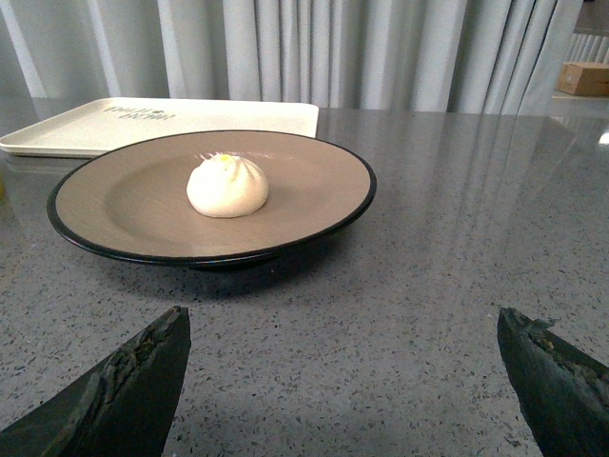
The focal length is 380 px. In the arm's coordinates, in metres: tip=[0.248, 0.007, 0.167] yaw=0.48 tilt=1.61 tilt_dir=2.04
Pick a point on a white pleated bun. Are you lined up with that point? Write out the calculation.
White pleated bun: pixel (226, 186)
Spot straight below the gripper: below the picture
Offset right in the picture ≈ -0.061 m
Offset up in the picture ≈ 0.165 m
Picture right, in the arm's axes = (cos(yaw), sin(yaw)) = (cos(0.48), sin(0.48)) = (0.887, 0.462)
Picture up, in the arm's axes = (-sin(yaw), cos(yaw)) = (-0.462, 0.887)
Move = offset right × picture right + offset up × picture up = -0.061 × (0.887, 0.462) + 0.165 × (-0.462, 0.887) = (-0.130, 0.118) m
Target = tip + move = (0.248, 0.007) + (-0.130, 0.118) = (0.118, 0.125) m
Length of the move = √((-0.130)² + 0.118²) = 0.176 m
Lined up (within 0.02 m)? 0.176 ≥ 0.02, so no
